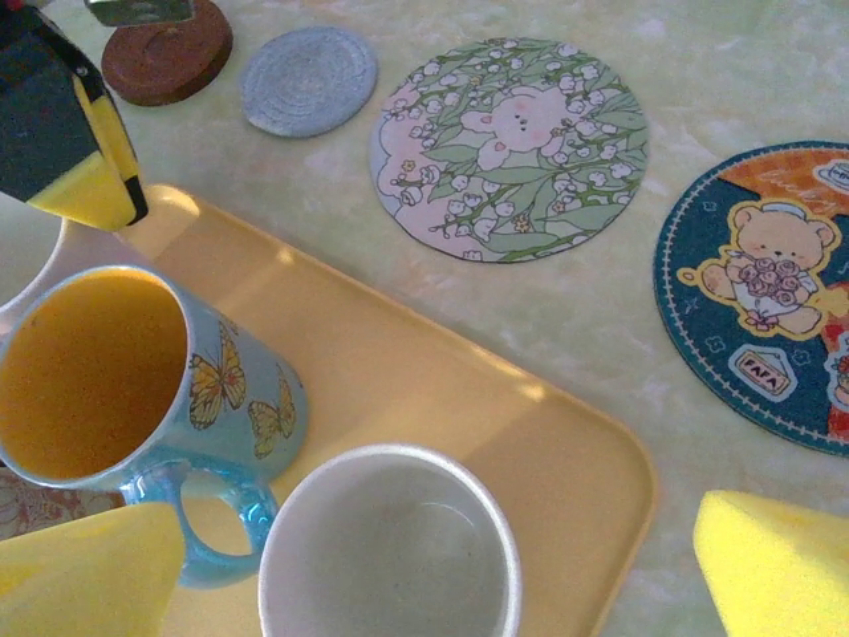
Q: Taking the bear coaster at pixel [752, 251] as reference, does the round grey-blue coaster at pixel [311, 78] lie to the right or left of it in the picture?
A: left
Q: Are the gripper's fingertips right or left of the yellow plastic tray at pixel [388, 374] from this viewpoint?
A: right
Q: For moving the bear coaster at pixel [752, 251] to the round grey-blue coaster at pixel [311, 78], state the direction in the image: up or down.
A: up
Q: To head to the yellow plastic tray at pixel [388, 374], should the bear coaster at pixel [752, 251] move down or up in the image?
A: down
